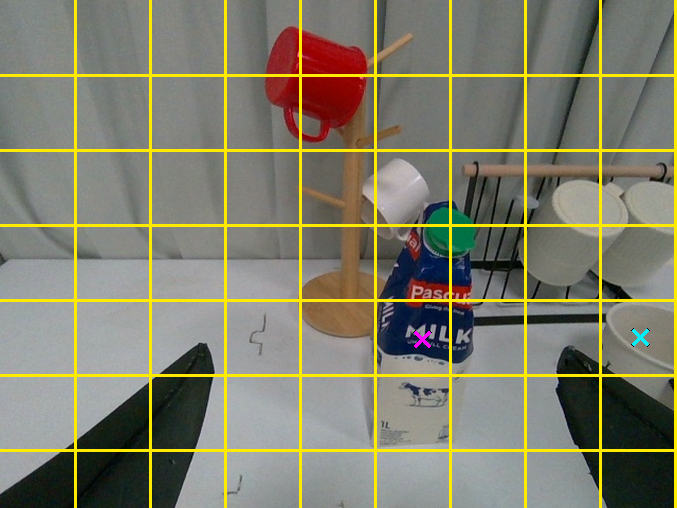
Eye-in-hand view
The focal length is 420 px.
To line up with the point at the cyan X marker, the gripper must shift right.
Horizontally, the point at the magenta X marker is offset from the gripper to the right.
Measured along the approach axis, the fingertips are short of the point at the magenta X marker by 150 mm.
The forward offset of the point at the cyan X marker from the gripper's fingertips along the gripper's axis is 244 mm.
